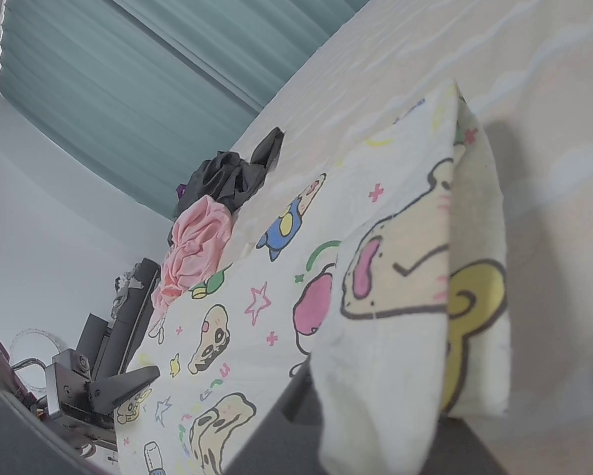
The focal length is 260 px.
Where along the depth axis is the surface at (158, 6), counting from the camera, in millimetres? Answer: Around 1083 millimetres.
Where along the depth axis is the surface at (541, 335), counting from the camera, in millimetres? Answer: Around 58 millimetres.
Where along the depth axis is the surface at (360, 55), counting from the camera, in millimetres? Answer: Around 366 millimetres.
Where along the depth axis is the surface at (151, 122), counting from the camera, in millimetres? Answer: Around 1730 millimetres.
